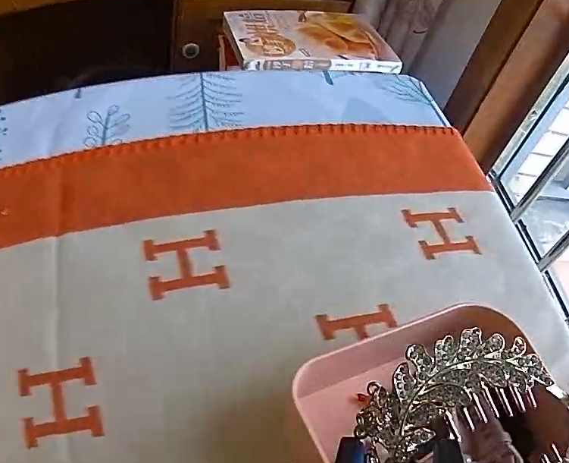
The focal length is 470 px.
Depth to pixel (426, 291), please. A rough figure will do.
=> Roughly 28 centimeters.
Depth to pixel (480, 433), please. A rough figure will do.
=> Roughly 12 centimeters.
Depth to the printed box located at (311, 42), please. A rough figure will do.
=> Roughly 66 centimeters.
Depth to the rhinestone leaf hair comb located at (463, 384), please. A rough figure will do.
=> Roughly 12 centimeters.
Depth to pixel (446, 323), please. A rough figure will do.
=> Roughly 23 centimeters.
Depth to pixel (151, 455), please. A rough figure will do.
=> Roughly 20 centimeters.
